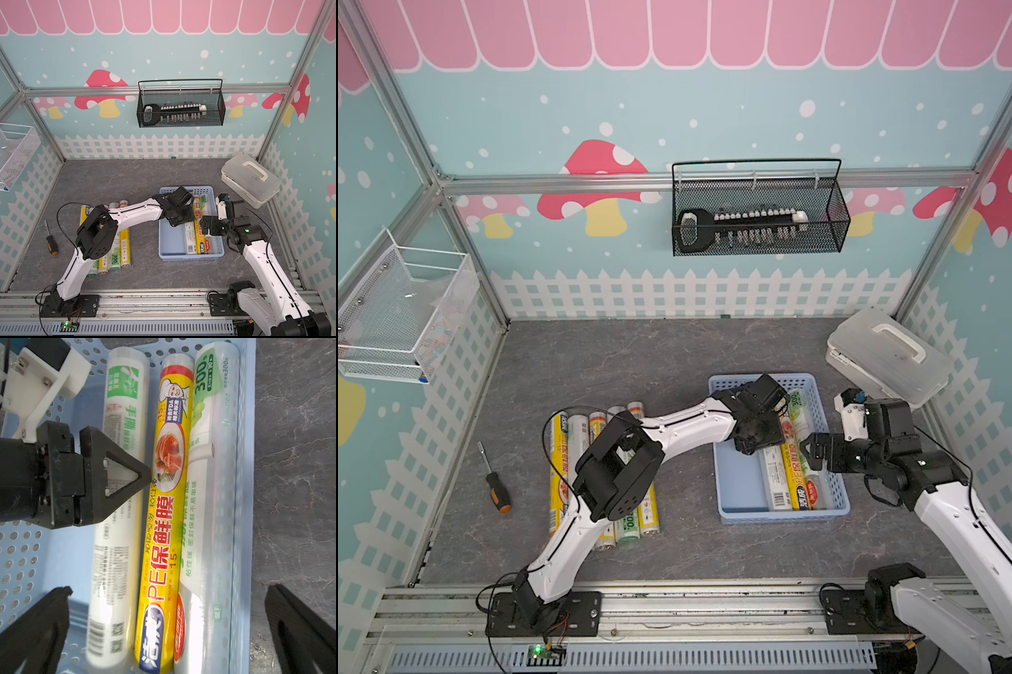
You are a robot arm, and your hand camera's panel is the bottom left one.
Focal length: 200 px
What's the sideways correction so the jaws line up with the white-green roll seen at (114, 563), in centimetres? Laterally, the white-green roll seen at (114, 563) lies away from the gripper tips by 5.2 cm to the left.
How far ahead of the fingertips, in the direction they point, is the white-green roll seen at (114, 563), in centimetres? Along where the gripper points, the separation between its tips and the white-green roll seen at (114, 563) is 8.7 cm.
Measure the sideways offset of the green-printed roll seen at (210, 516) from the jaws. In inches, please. Lining my fingers up with the green-printed roll seen at (210, 516) takes a sideways move of 1.5 in to the right.
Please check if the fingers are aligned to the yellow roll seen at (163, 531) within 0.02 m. no
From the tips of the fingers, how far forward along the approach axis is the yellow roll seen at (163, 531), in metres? The approach-axis offset between the TCP and the yellow roll seen at (163, 531) is 0.099 m.
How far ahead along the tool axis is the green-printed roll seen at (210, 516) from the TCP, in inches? In the pointing direction, the distance still to close between the jaws and the green-printed roll seen at (210, 516) is 3.6 in.
